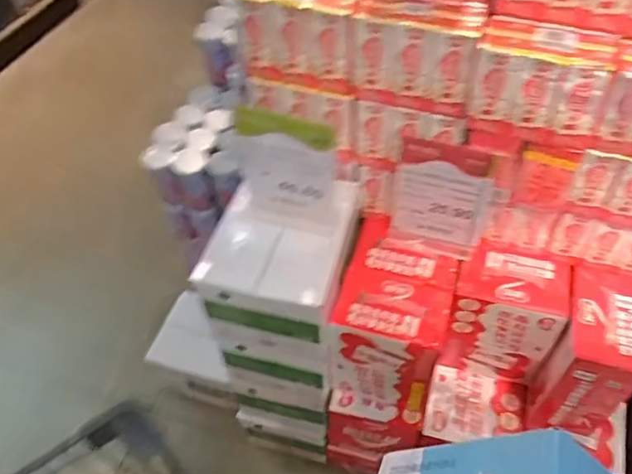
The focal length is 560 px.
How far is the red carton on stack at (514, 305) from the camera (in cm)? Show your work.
Edges: (525, 252), (500, 376)
True size ≈ 23.7 cm
Apparent size = √((525 − 500)² + (376 − 252)²) = 126 px
Distance = focal length × true size ÷ apparent size = 560 × 23.7 ÷ 126 = 105.3 cm
